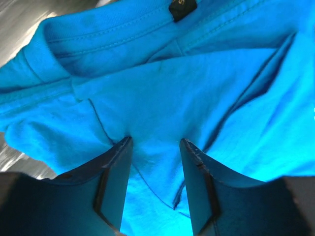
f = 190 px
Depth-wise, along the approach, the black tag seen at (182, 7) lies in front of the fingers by 49 millimetres.
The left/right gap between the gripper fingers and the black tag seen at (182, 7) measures 17 millimetres to the right.
